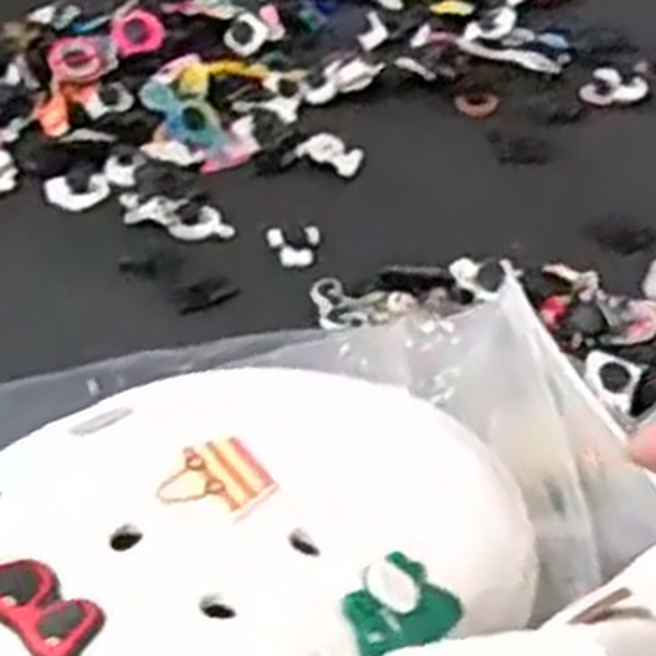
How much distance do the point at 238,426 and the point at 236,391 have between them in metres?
0.016

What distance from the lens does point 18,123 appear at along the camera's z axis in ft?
2.028

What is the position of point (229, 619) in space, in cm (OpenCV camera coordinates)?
(-1.9, 5.6, 25.8)

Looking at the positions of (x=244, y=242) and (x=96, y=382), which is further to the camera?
(x=244, y=242)

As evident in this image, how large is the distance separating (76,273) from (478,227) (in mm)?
172

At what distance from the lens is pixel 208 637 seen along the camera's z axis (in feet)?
0.833

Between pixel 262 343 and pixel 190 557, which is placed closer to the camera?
pixel 190 557

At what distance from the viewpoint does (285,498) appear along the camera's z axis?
28.4 centimetres

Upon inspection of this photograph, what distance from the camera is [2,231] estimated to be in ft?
1.801

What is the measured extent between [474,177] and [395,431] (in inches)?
12.55

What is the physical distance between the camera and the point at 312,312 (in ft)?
1.639

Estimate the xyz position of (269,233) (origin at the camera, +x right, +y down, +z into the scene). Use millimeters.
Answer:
(-24, -40, 552)

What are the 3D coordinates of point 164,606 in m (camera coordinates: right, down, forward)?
(-0.032, 0.054, 0.260)

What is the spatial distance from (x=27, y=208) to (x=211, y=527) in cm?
32.0

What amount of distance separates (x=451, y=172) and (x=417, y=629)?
373mm

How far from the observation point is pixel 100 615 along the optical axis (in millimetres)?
258

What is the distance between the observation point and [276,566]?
0.884 ft

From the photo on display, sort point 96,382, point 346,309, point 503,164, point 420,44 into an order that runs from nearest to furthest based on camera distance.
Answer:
point 96,382 → point 346,309 → point 503,164 → point 420,44

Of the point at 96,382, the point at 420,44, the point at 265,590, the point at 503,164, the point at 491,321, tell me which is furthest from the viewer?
the point at 420,44

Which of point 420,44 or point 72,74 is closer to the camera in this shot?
point 72,74

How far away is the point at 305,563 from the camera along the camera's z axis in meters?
0.272

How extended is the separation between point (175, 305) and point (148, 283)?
0.068 feet

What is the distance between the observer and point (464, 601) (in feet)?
0.919
